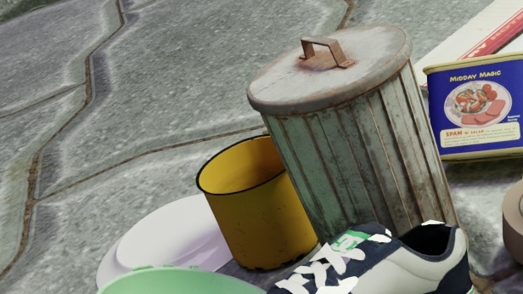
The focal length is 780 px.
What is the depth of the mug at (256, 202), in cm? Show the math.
Edge pixels: (227, 146), (283, 266)
True span ≈ 12.7 cm
Span in the image = √((283 - 227)² + (266 - 146)²) = 132 px
Depth = focal length · true span / span in the image = 780 · 12.7 / 132 = 75.0 cm
